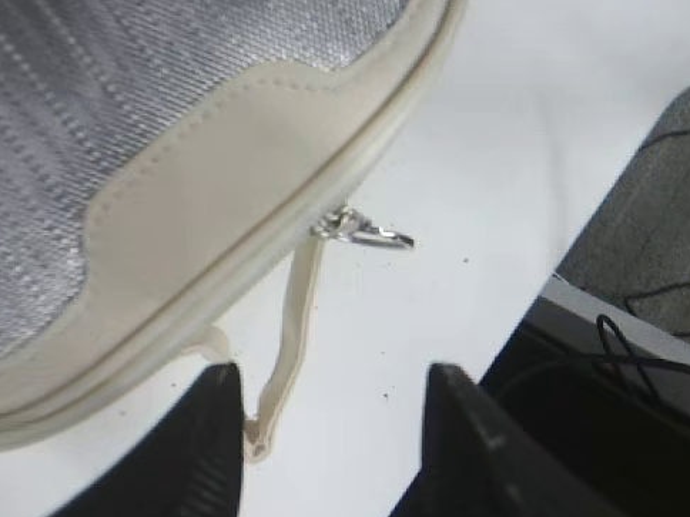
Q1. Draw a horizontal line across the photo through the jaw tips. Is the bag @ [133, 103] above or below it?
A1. Above

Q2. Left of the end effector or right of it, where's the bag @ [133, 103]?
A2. Left

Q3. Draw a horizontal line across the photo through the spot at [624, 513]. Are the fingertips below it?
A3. No

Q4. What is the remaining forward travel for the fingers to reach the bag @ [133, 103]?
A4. About 4.2 cm

